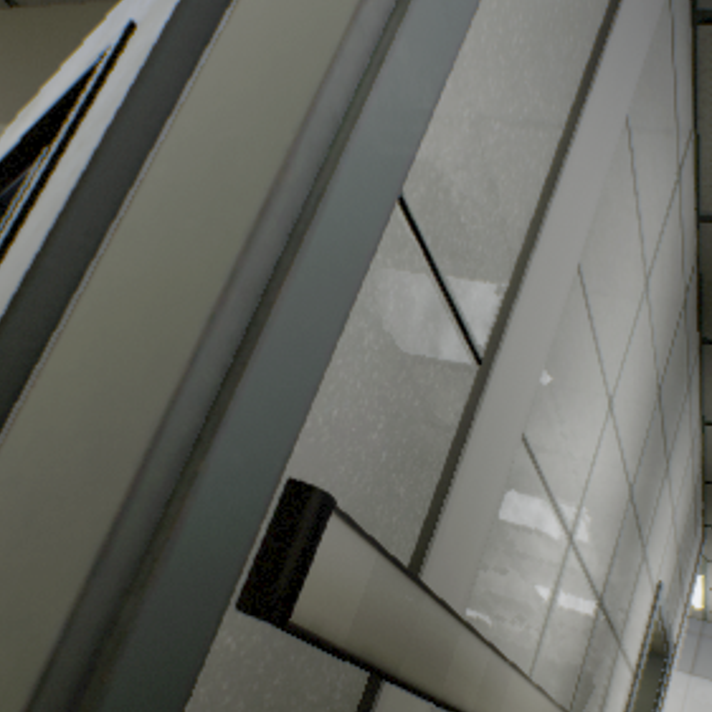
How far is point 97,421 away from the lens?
87cm

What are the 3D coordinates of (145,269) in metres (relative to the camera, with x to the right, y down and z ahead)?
(-0.24, -0.09, 0.96)

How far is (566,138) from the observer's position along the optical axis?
1.83 m

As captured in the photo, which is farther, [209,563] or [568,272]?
[568,272]

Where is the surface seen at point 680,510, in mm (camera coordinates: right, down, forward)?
(2086, 1014, 5020)

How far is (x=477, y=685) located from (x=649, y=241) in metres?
1.71

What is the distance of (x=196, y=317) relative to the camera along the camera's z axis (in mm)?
892

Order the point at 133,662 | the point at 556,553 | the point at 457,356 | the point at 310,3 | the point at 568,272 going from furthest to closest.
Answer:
the point at 556,553
the point at 568,272
the point at 457,356
the point at 310,3
the point at 133,662

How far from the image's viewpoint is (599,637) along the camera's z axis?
128 inches

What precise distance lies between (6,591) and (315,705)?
1.93ft

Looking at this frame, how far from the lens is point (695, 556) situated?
6.60 meters

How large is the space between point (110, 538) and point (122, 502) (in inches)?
1.4

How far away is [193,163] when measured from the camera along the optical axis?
40.4 inches

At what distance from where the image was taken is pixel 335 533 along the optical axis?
3.58 ft

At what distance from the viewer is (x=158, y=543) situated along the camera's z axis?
0.83m

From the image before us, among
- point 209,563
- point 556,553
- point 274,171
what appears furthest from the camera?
point 556,553

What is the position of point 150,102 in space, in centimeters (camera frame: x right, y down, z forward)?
(-27, -33, 116)

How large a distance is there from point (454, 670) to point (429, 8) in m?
1.20

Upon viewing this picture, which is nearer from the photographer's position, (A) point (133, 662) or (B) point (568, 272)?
(A) point (133, 662)

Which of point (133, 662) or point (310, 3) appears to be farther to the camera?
point (310, 3)

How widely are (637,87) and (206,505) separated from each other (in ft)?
6.37

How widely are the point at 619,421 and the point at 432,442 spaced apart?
1629 mm

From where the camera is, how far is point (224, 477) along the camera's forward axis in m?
0.89
